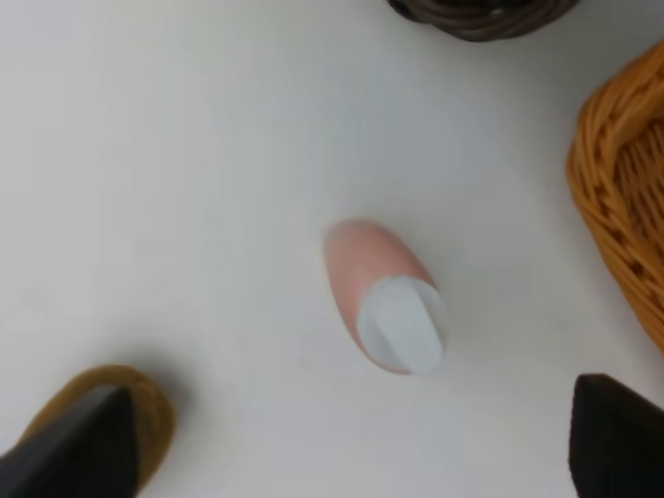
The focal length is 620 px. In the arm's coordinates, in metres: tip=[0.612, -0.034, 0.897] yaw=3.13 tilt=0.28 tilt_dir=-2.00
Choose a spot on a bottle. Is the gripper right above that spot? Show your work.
Bottle: pixel (386, 301)
Where the gripper would land: (294, 265)
Offset right in the image ≈ 0.024 m
Offset up in the image ≈ 0.003 m
Image right, in the arm's axes = (cos(yaw), sin(yaw)) = (cos(3.13), sin(3.13)) = (-1.000, 0.012)
Image up, in the arm's axes = (-sin(yaw), cos(yaw)) = (-0.012, -1.000)
Move = offset right × image right + offset up × image up = 0.024 × (-1.000, 0.012) + 0.003 × (-0.012, -1.000) = (-0.024, -0.003) m
New position = tip + move = (0.612, -0.034) + (-0.024, -0.003) = (0.588, -0.037) m
Distance to move = √((-0.024)² + (-0.003)²) = 0.024 m
Lined up (within 0.02 m)? 0.024 ≥ 0.02, so no
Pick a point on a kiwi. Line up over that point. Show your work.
Kiwi: pixel (157, 417)
Where the gripper would land: (294, 265)
Offset right in the image ≈ -0.059 m
Offset up in the image ≈ -0.057 m
Image right, in the arm's axes = (cos(yaw), sin(yaw)) = (cos(3.13), sin(3.13)) = (-1.000, 0.012)
Image up, in the arm's axes = (-sin(yaw), cos(yaw)) = (-0.012, -1.000)
Move = offset right × image right + offset up × image up = -0.059 × (-1.000, 0.012) + (-0.057) × (-0.012, -1.000) = (0.060, 0.056) m
New position = tip + move = (0.612, -0.034) + (0.060, 0.056) = (0.672, 0.022) m
Distance to move = √(0.060² + 0.056²) = 0.082 m
Lined up before the move (within 0.02 m)? 0.082 ≥ 0.02, so no
